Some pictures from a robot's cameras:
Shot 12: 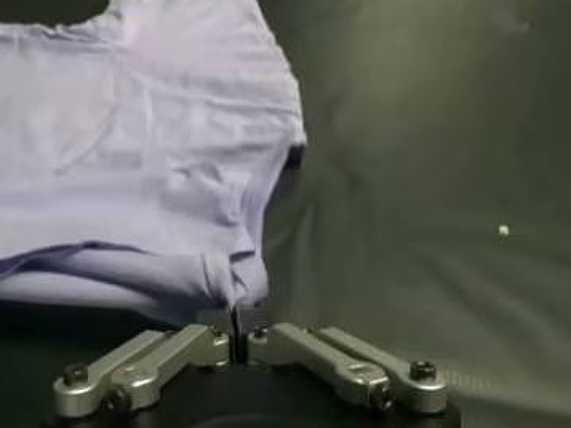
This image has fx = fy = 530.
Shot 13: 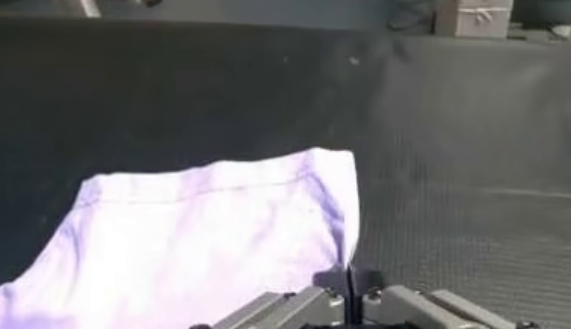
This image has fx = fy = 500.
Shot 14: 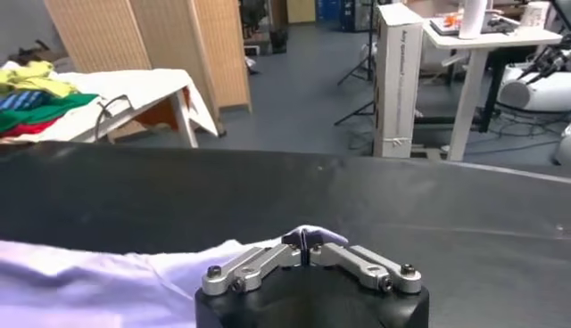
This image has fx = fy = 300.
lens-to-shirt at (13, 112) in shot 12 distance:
0.331 m
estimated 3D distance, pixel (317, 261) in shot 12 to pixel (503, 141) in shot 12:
0.174 m
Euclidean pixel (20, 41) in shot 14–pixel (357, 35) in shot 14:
4.615 m
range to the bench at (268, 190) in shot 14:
0.424 m
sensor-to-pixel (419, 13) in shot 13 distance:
1.934 m
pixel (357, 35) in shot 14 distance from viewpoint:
5.086 m
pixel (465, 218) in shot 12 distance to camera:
0.326 m
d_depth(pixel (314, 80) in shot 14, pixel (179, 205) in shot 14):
2.920 m
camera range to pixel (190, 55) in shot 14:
2.061 m
